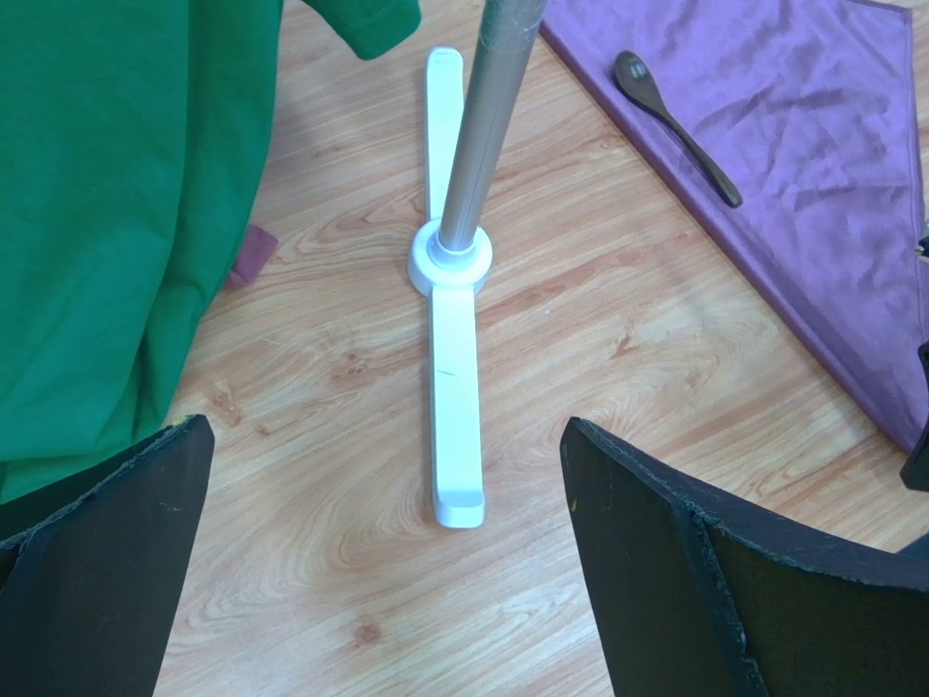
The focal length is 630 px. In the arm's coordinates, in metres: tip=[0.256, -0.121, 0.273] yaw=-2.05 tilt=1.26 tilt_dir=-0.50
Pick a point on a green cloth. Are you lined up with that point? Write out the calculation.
Green cloth: pixel (16, 143)
Where the gripper would land, going straight down: (367, 544)
Gap right in the image ≈ -0.161 m
Gap up in the image ≈ 0.151 m
Image right, in the arm's axes = (cos(yaw), sin(yaw)) = (cos(-2.05), sin(-2.05)) = (-0.461, -0.887)
Image up, in the arm's axes = (-sin(yaw), cos(yaw)) = (0.887, -0.461)
Move = gap right * image right + gap up * image up = -0.161 * (-0.461, -0.887) + 0.151 * (0.887, -0.461) = (0.208, 0.073) m
New position = tip + move = (0.256, -0.121) + (0.208, 0.073) = (0.464, -0.048) m
Length of the move = sqrt(0.208^2 + 0.073^2) = 0.220 m
Lined up (within 0.02 m)? 0.220 >= 0.02, so no
